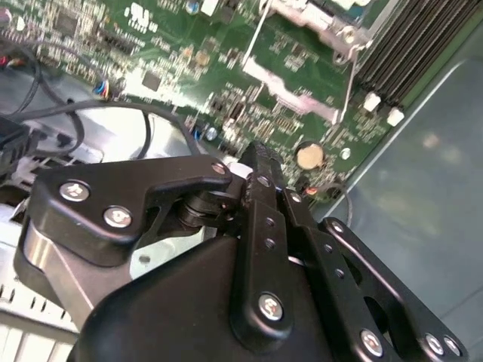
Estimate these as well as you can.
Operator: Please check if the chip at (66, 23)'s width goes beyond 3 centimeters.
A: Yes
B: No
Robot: B
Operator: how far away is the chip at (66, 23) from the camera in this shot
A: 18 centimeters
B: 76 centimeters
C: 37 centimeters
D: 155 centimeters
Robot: A
